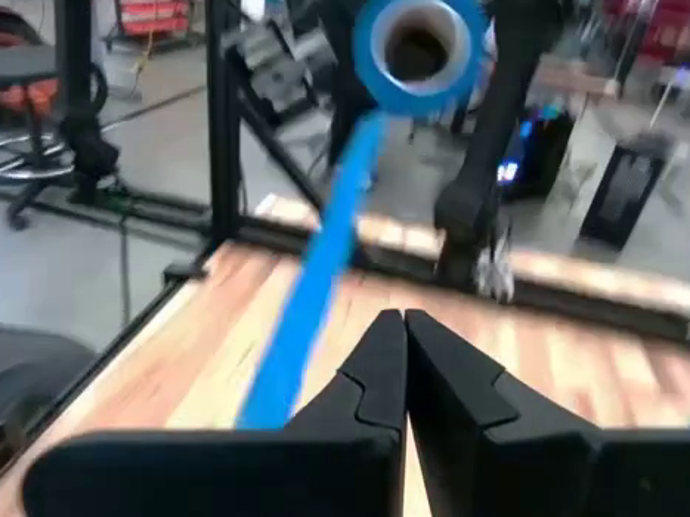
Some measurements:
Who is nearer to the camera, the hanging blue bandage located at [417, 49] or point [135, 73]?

Pretty sure it's the hanging blue bandage located at [417, 49].

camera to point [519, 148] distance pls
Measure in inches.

103.7 in, roughly.

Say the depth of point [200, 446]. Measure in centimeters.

Close to 3.5 cm.

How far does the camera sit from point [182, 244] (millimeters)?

The depth is 752 mm.

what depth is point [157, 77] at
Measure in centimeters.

That's 410.7 cm.

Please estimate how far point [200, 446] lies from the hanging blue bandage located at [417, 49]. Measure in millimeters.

I'd say 191 mm.

